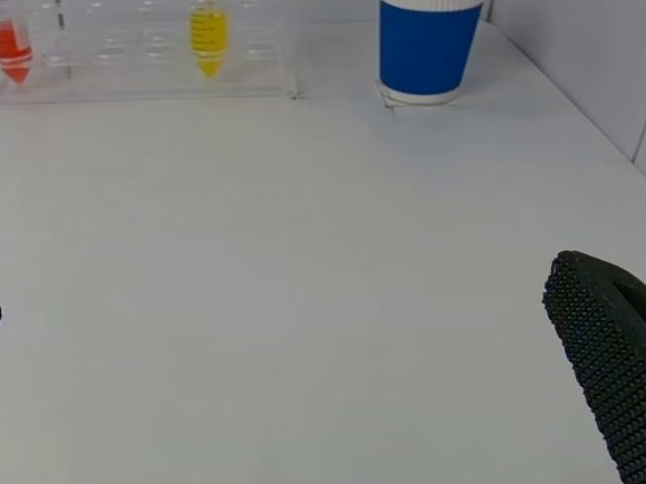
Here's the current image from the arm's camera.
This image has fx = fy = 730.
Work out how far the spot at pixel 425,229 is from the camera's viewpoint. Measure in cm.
40.2 centimetres.

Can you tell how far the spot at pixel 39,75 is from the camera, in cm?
53.2 centimetres.

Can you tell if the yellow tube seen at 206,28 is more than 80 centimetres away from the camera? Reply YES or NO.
NO.

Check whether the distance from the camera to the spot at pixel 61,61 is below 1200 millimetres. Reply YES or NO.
YES.

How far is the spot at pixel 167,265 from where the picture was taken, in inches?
14.2 inches.

